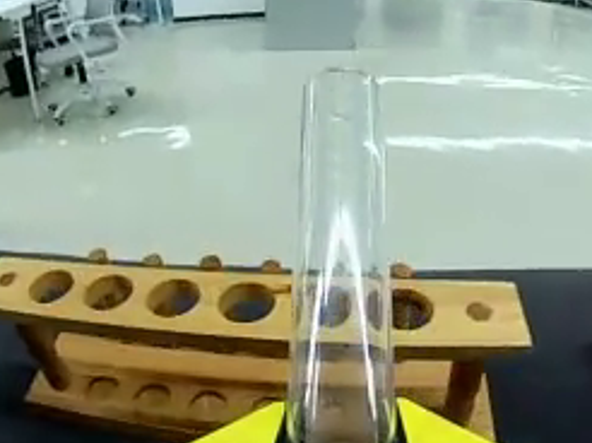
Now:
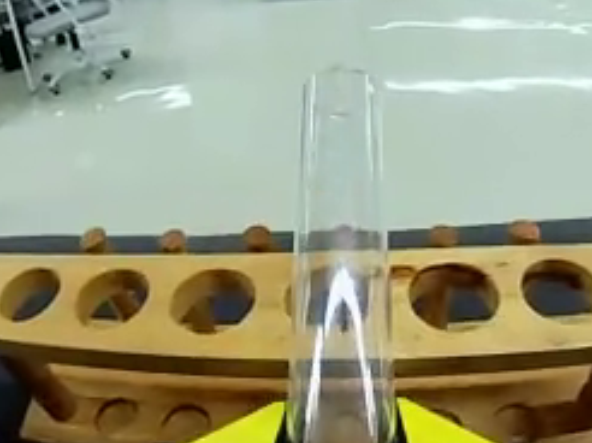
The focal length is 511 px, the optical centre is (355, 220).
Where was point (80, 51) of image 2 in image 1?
[87, 85]
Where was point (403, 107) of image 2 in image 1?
[393, 162]
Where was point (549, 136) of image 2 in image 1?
[534, 196]
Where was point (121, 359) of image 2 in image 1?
[121, 331]
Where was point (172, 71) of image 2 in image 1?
[174, 110]
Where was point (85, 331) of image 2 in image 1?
[92, 311]
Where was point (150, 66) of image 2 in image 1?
[153, 104]
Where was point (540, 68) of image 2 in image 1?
[530, 129]
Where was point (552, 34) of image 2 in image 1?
[545, 96]
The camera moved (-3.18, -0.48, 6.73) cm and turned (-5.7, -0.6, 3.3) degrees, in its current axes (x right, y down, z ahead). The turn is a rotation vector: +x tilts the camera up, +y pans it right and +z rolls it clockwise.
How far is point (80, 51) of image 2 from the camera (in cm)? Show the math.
Match in image 1: (87, 85)
Lens distortion: too large to triangulate
Depth by eye ≈ 260.7 cm
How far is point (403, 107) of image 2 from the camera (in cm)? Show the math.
Match in image 1: (393, 162)
Lens distortion: small
Without the rotation = (393, 162) rotated by (5.7, 0.6, -3.3) degrees = (394, 107)
Parallax in x = 394 - 403 = -9 px, too small to triangulate
Depth by eye ≈ 211.0 cm
